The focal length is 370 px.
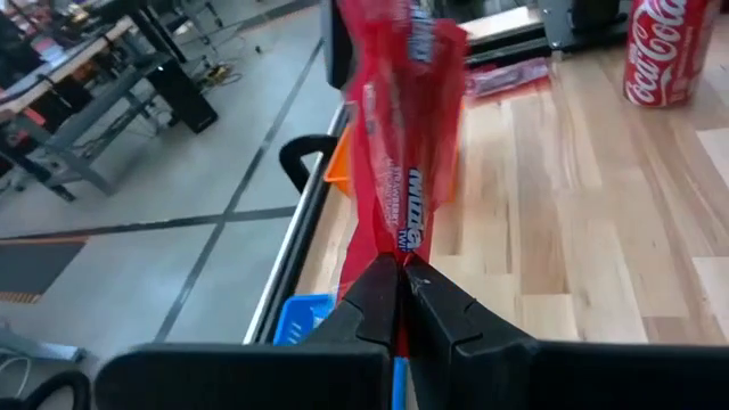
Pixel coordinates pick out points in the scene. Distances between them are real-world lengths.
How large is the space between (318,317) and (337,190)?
21.5 centimetres

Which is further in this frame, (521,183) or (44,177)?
(44,177)

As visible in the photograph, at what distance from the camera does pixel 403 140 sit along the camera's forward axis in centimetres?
9.6

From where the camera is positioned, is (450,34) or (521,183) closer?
(450,34)

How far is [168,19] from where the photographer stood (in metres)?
4.454

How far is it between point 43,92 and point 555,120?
3.593 meters

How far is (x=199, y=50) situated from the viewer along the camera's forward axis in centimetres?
454.7

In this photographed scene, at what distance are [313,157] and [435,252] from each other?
0.260 meters

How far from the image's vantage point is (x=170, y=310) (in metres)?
1.791

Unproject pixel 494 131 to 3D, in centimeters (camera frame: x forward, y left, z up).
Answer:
(46.6, -16.2, 9.7)

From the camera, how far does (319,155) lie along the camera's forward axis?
550 millimetres

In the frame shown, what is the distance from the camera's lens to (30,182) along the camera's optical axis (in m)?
3.954

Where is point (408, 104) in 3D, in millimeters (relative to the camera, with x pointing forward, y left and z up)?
(98, -11, 27)

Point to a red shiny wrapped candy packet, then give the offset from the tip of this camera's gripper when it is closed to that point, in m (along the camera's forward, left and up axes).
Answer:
(400, 126), offset (-0.014, 0.001, 0.040)

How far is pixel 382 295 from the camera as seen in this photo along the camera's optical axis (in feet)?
0.250

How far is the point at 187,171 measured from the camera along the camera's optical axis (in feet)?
8.978

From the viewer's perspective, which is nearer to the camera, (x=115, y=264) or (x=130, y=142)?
(x=115, y=264)

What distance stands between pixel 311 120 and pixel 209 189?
2.707ft
